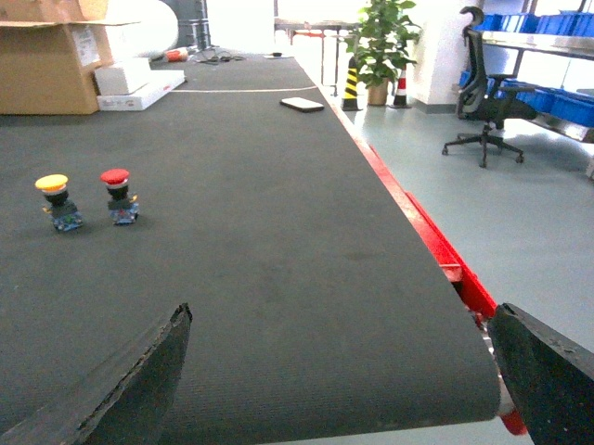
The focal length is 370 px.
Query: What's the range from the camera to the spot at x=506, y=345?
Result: 9.3 cm
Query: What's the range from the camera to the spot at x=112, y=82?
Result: 115.0 cm
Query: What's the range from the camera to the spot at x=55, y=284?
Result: 44.8 cm
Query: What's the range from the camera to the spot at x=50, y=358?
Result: 35.7 cm
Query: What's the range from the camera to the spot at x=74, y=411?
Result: 6.3 cm
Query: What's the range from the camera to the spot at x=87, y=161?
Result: 80.6 cm
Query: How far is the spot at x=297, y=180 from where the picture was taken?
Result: 73.1 cm
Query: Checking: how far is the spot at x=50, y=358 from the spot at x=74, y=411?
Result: 36.9 cm
